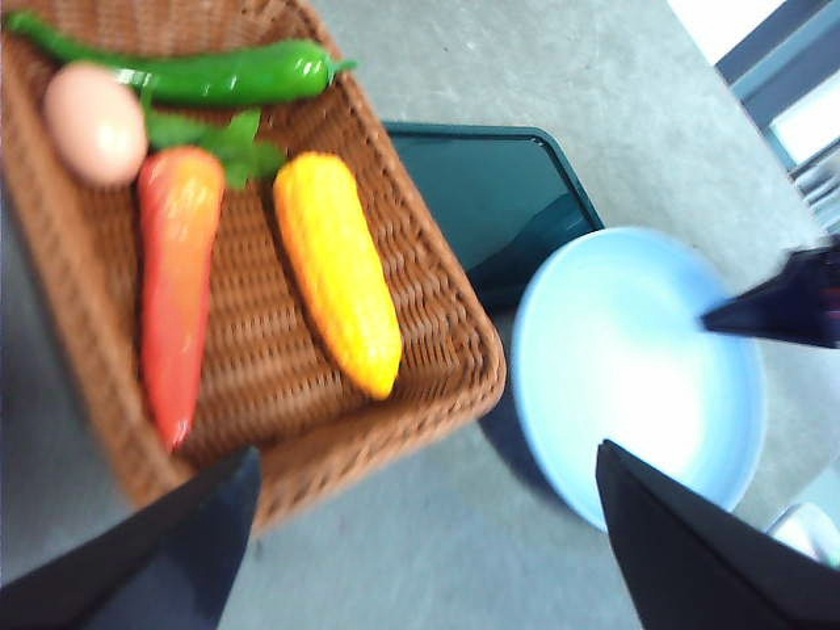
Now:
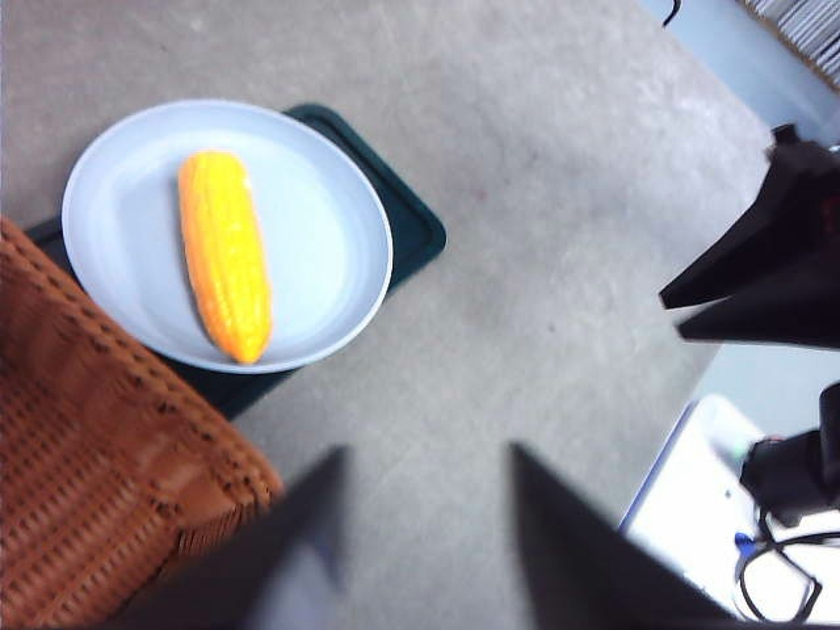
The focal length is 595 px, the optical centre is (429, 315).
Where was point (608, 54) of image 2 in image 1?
[759, 200]
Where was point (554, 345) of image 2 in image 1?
hidden
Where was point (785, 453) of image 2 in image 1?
out of view
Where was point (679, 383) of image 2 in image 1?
[786, 477]
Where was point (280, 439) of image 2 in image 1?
hidden
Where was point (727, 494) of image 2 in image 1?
hidden
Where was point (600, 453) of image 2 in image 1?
hidden
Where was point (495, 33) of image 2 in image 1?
[677, 146]
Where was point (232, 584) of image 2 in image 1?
on the gripper
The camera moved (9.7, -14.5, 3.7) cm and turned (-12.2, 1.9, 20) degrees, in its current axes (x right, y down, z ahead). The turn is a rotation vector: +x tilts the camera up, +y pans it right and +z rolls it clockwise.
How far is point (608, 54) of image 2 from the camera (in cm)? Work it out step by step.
Match in image 1: (759, 200)
Lens distortion: small
Corrected for the turn = (759, 200) rotated by (12.2, -1.9, -20) degrees = (676, -48)
Parallax in y = -48 - 54 = -102 px
Pixels from centre = -48 - 315 = -363 px
Depth = (focal length * move down - pixels from centre * move ahead) / parallax = (595 * (-14.5) - (-363) * 3.7) / (-102) = (-8627.5 - (-1343.1)) / (-102) = -7284.4 / (-102) = 71.4 cm
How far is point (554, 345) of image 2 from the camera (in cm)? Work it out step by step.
Match in image 1: hidden, so can't triangulate
Depth by eye ~ 48.6 cm
